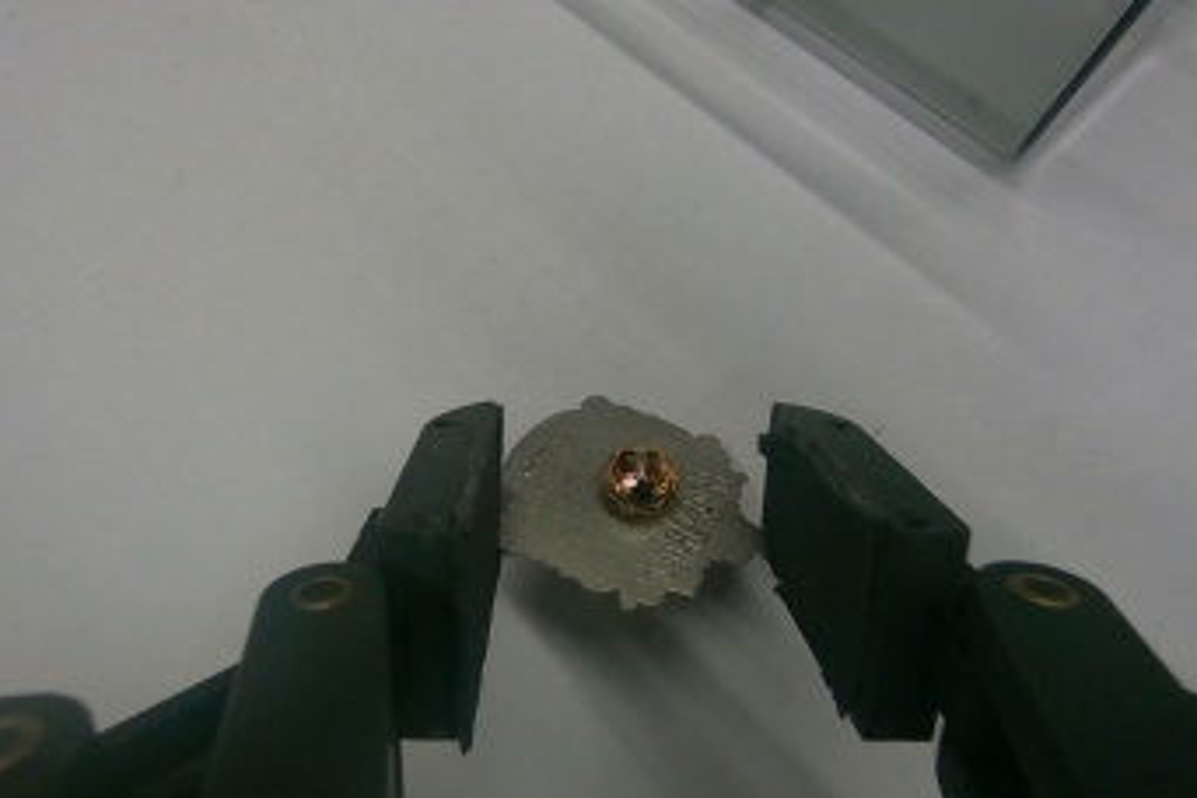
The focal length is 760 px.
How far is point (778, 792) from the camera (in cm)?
10.8
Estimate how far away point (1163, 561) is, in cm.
11.6
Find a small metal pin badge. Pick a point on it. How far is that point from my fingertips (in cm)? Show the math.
Where the fingertips would meet: at (626, 463), depth ≈ 11.2 cm
Small metal pin badge: at (621, 481), depth ≈ 9.3 cm
Ahead = object depth - fingertip depth = 9.3 - 11.2 = -1.9 cm
Right of the fingertips ≈ -0.2 cm
Down from the fingertips ≈ 0.1 cm
Straight-line distance = √(ahead² + right² + down²) = √((-1.9)² + (-0.2)² + 0.1²) = 1.9 cm
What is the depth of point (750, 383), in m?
0.129
